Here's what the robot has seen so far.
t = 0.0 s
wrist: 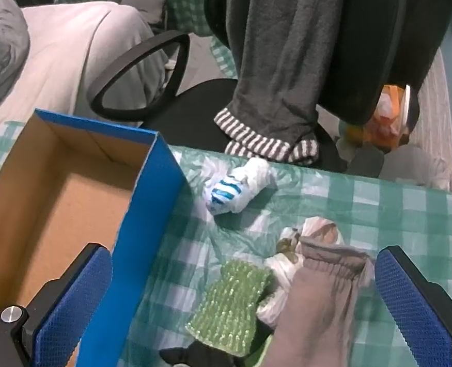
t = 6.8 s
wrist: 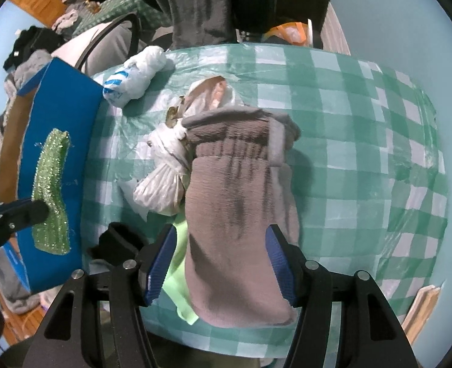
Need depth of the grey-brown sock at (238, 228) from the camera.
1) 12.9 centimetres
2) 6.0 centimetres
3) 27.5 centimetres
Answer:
1
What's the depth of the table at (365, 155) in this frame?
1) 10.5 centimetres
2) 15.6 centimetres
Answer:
2
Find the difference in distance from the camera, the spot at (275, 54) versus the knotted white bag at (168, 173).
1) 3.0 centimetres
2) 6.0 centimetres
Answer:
1
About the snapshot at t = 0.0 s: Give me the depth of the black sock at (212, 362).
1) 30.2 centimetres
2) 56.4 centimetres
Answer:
1
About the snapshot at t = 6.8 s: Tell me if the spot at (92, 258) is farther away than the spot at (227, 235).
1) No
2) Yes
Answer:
2
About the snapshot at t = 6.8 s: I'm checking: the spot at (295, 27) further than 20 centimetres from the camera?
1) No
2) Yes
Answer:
2
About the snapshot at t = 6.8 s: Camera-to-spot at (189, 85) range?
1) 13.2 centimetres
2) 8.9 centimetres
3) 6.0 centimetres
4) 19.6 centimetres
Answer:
4
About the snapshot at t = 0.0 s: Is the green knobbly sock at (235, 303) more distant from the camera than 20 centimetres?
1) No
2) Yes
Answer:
2
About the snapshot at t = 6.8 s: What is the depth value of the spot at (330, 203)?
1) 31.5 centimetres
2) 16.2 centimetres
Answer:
2
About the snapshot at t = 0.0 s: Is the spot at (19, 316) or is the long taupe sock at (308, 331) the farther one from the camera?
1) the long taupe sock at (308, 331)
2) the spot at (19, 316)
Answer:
1
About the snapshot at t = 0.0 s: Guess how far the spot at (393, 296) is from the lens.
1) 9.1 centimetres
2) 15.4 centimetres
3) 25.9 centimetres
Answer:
1
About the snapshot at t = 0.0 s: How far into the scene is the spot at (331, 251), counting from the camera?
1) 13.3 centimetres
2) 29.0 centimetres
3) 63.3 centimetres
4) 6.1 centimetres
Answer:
2
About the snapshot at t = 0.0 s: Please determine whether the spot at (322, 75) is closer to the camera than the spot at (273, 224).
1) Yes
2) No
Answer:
2
